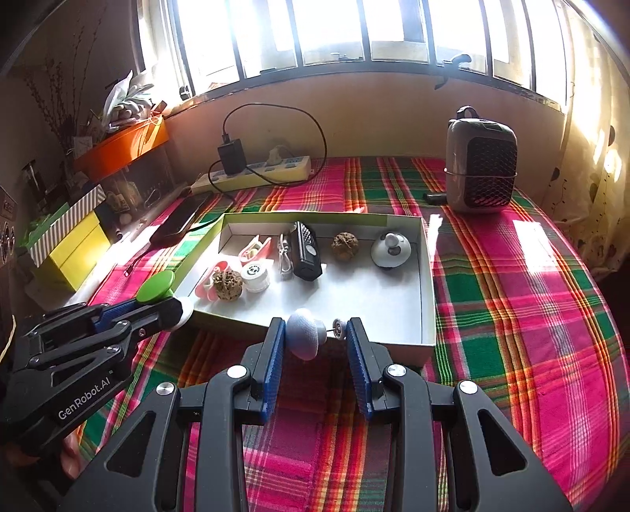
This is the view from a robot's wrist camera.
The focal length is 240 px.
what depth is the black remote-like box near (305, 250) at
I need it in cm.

23.1cm

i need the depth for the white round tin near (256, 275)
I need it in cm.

22.6cm

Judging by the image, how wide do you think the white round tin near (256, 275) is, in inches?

1.0in

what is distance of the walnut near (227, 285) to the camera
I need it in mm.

212mm

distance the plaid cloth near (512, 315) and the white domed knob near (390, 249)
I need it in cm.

13.9cm

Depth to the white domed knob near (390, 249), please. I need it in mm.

225mm

